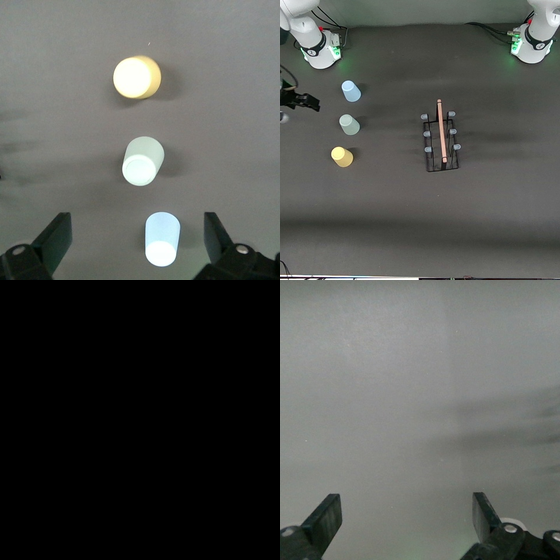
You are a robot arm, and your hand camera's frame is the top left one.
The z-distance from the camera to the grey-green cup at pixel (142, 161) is 0.366 metres.
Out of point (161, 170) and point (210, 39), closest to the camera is point (210, 39).
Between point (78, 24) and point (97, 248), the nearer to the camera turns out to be point (78, 24).
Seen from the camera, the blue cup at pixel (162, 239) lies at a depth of 0.416 metres.
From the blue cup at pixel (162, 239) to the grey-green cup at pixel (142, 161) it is 0.162 metres.
